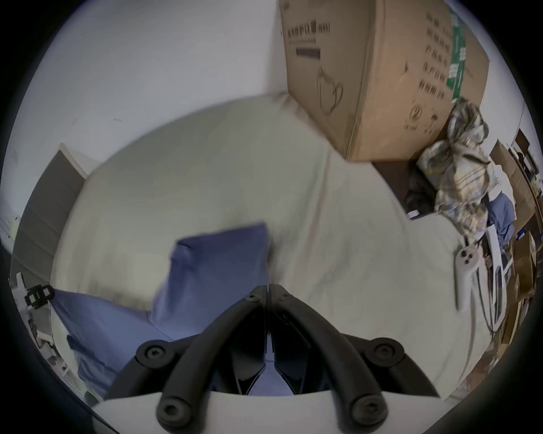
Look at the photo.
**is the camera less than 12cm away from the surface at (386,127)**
no

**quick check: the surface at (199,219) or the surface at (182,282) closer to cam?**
the surface at (182,282)

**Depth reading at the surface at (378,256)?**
approx. 20.4cm

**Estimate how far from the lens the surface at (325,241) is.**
approx. 23.0cm

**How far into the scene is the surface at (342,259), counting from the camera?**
approx. 21.2cm

